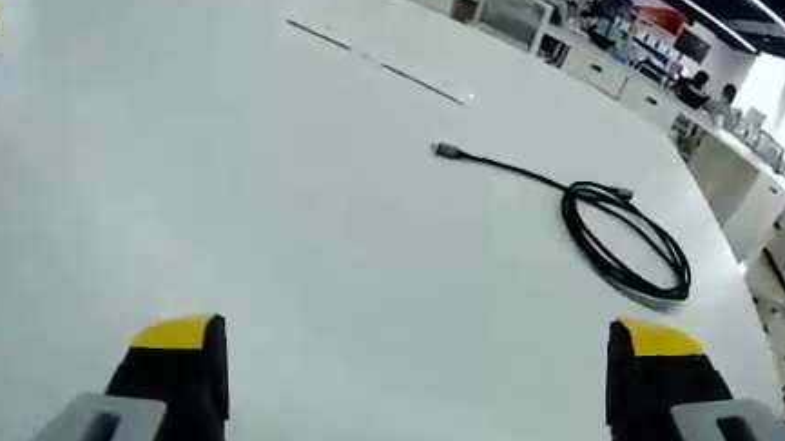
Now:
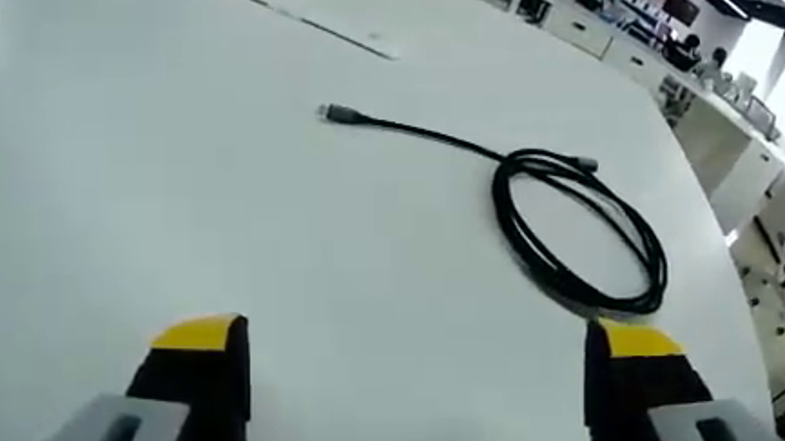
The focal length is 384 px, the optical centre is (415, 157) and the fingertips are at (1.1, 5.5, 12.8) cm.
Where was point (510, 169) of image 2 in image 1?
[575, 197]
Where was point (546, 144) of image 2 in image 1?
[592, 178]
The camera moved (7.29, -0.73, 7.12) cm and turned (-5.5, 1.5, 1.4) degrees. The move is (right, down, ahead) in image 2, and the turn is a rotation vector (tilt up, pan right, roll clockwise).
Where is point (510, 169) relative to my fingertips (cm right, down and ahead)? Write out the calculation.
Same point in image 1: (575, 197)
Lens distortion: too large to triangulate
Depth ~ 27.4 cm
Right of the camera = (x - centre x) * depth / focal length = (510 - 415) * 27.4 / 384 = 6.8 cm
Down from the camera = (y - centre y) * depth / focal length = (169 - 157) * 27.4 / 384 = 0.9 cm
Offset = (right, down, depth) - fingertips = (6.8, 0.9, 27.4) - (1.1, 5.5, 12.8) = (5.7, -4.6, 14.6) cm
Would closing now pinch that exact spot? no
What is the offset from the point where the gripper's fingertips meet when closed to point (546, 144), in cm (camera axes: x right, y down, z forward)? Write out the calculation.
Same point in image 1: (592, 178)
Lens distortion: too large to triangulate
Depth ~ 35.5 cm
Right of the camera ~ 12.7 cm
Down from the camera ~ -1.3 cm
Offset = (right, down, depth) - fingertips = (12.7, -1.3, 35.5) - (1.1, 5.5, 12.8) = (11.6, -6.8, 22.7) cm
Would closing now pinch that exact spot? no
